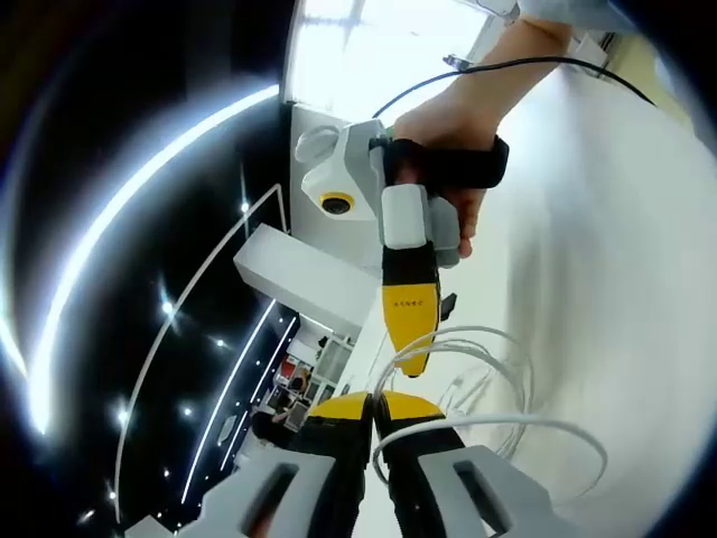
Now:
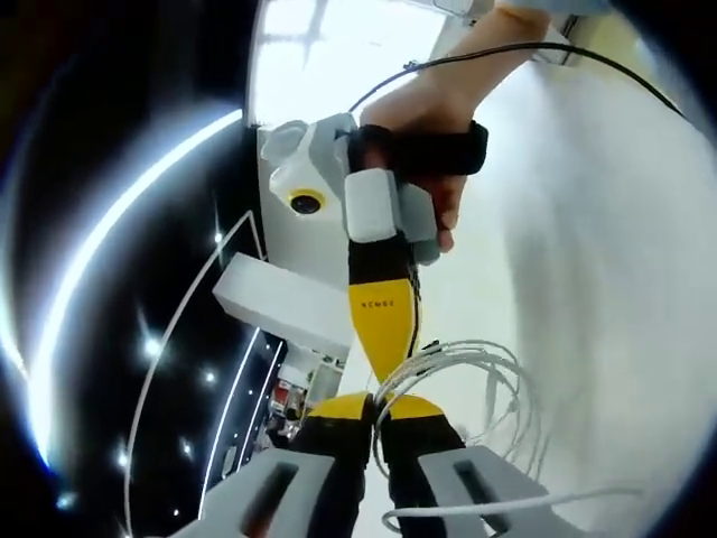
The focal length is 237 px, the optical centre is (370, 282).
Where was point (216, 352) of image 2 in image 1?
[229, 319]
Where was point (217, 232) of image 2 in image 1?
[244, 202]
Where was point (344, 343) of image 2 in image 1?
[357, 323]
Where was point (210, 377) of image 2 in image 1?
[220, 343]
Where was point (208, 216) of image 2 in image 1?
[235, 187]
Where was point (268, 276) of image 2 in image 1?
[290, 249]
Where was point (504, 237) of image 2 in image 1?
[519, 208]
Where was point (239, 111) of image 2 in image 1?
[275, 87]
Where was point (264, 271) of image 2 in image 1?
[287, 245]
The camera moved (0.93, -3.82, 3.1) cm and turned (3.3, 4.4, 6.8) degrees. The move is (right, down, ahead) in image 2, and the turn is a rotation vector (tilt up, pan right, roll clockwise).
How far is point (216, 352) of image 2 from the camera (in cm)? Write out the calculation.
Match in image 1: (229, 319)
Lens distortion: too large to triangulate
Estimated depth ≈ 324.0 cm
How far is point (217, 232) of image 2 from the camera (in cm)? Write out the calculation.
Match in image 1: (244, 202)
Lens distortion: too large to triangulate
Estimated depth ≈ 252.3 cm
